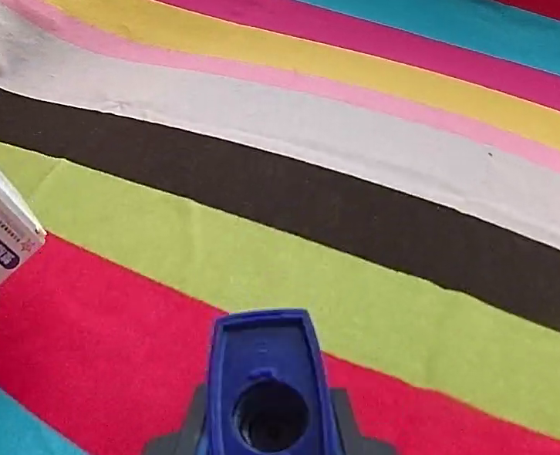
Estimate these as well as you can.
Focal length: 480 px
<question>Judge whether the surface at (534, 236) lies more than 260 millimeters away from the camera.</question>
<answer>no</answer>
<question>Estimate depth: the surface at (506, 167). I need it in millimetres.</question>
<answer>214</answer>
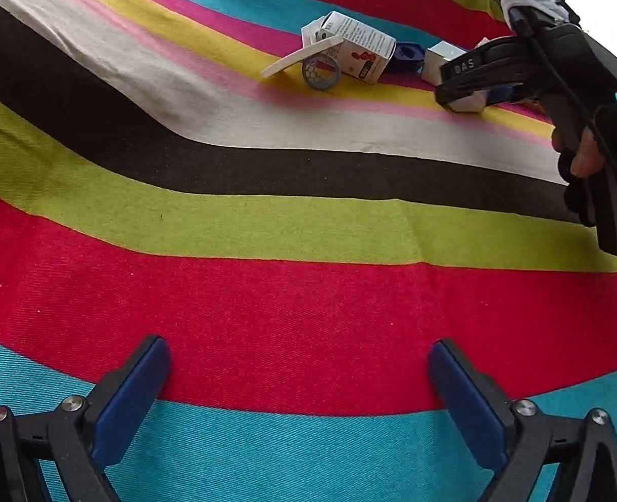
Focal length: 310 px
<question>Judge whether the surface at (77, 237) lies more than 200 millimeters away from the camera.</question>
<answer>no</answer>
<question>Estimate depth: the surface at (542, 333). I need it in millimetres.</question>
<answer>114</answer>
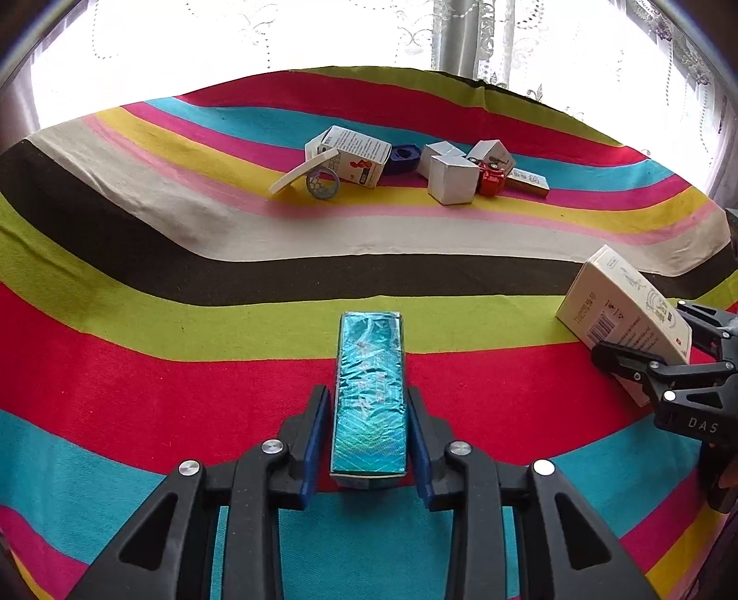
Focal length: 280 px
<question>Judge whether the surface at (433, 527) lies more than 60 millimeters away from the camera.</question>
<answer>yes</answer>
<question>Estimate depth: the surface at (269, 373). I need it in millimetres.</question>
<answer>134</answer>
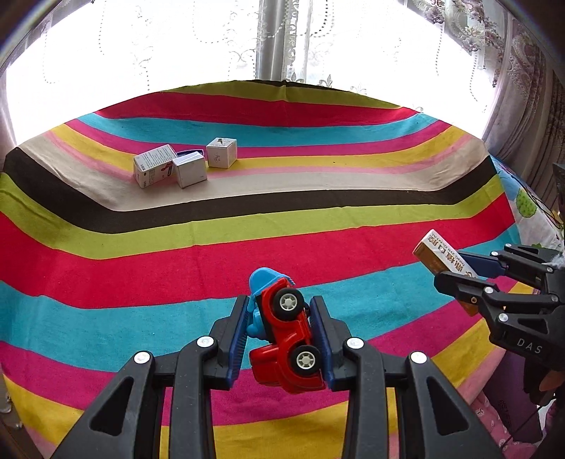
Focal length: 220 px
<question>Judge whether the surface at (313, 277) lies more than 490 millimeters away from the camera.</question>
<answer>no</answer>
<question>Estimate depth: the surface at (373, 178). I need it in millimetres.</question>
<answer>354</answer>
